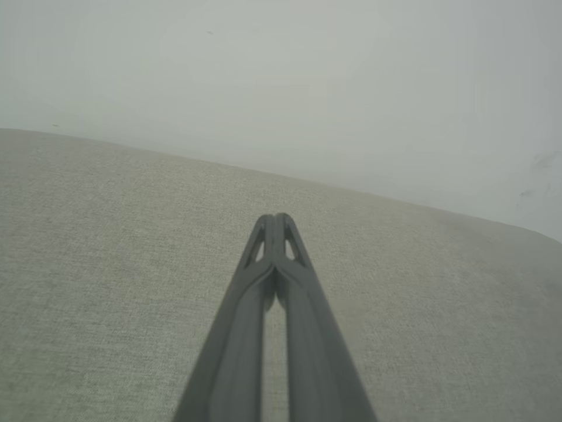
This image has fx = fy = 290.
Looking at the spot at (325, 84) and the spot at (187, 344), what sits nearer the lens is the spot at (187, 344).
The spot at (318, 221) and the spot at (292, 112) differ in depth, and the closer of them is the spot at (318, 221).
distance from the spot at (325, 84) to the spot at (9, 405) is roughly 578 millimetres
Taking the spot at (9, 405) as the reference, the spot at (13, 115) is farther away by 398 millimetres.
